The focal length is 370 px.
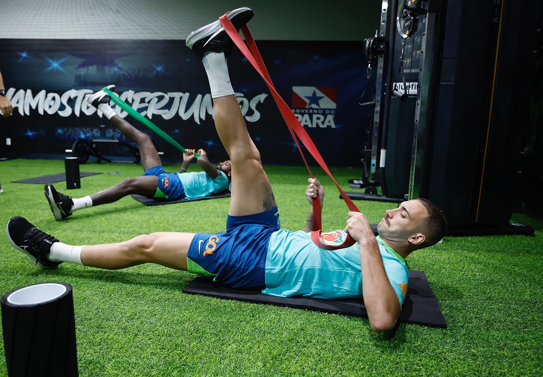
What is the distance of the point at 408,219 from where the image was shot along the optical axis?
1.64 m

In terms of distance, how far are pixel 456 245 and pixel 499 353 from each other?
1.42 metres

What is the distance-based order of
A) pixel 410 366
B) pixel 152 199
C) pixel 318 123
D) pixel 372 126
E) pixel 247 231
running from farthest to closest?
pixel 318 123 > pixel 372 126 > pixel 152 199 > pixel 247 231 > pixel 410 366

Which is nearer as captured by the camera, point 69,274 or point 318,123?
point 69,274

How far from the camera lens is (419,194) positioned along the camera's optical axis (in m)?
2.80

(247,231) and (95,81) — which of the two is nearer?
(247,231)

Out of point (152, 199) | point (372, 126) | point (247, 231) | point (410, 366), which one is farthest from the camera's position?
point (372, 126)

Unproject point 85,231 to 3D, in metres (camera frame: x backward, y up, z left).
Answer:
(-2.86, -0.33, 1.44)

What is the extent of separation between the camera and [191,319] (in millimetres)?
1569

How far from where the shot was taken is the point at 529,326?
1.61 m

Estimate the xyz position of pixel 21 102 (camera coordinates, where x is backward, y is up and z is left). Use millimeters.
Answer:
(-7586, 1763, 5111)

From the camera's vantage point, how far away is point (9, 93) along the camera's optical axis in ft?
24.8

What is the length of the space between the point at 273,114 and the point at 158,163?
368 centimetres

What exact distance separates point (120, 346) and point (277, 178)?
15.2ft

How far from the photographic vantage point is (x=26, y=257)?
2.22 m

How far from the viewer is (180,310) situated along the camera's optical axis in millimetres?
1648

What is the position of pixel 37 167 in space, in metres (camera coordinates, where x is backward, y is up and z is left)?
(-6.54, 0.38, 4.13)

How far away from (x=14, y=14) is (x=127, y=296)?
852cm

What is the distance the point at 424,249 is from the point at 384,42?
2795mm

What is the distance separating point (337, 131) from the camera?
7.15m

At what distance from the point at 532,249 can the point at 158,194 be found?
3.27 meters

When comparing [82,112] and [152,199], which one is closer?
[152,199]

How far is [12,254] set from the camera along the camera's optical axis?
2.29 meters
